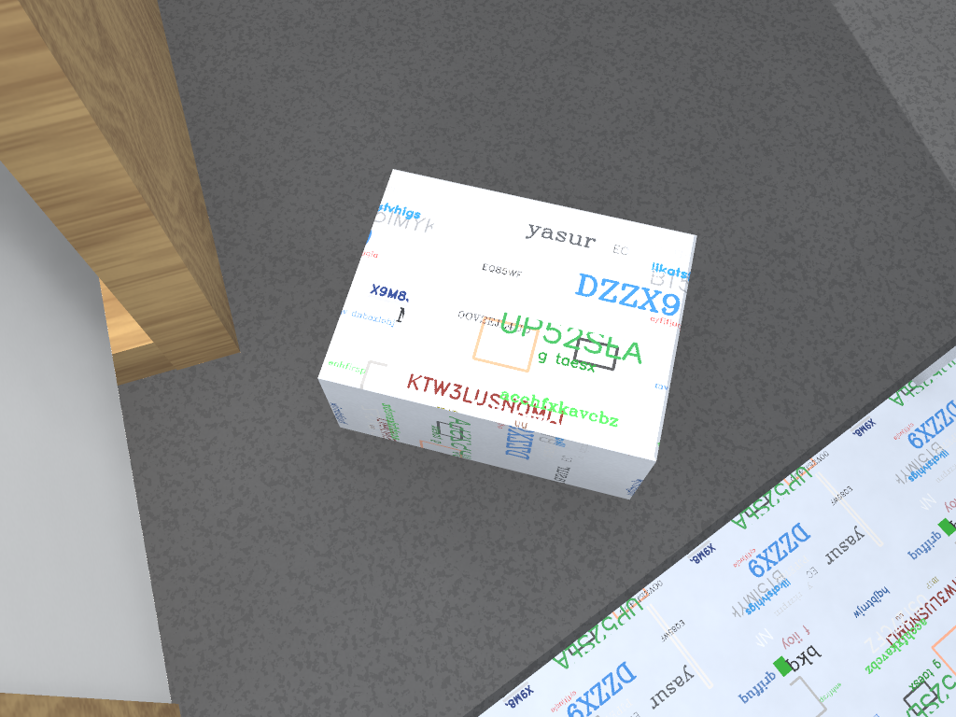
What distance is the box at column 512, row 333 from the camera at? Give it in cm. 19.0
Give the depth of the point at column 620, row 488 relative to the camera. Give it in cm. 20.3
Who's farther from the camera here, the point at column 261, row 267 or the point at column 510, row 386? point at column 261, row 267
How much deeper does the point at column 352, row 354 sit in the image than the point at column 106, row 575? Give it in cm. 2.6
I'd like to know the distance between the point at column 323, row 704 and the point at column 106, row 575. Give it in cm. 6.0
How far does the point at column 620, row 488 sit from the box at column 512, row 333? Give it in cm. 4.8
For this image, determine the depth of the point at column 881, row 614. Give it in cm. 105.8
